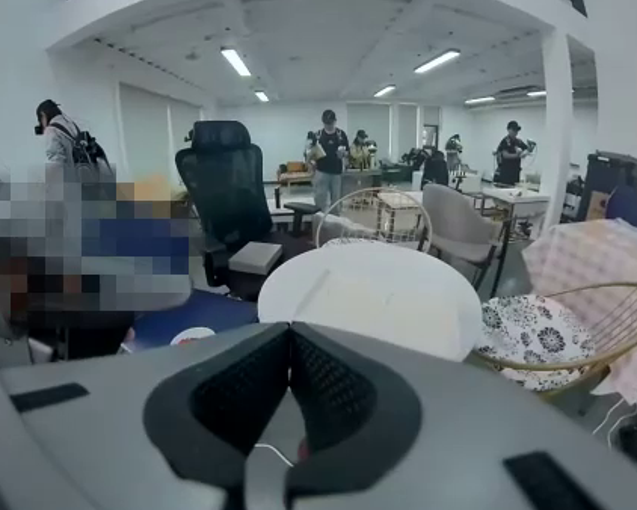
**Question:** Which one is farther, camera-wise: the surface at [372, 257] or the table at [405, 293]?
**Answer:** surface at [372, 257]

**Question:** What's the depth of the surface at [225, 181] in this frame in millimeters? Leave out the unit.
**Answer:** 1136

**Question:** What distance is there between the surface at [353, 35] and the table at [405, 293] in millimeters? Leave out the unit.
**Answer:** 3759

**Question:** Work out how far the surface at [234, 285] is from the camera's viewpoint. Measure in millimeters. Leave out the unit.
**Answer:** 937

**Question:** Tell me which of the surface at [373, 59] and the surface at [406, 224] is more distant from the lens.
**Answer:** surface at [373, 59]

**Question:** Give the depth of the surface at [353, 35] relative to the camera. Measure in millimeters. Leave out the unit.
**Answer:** 2365

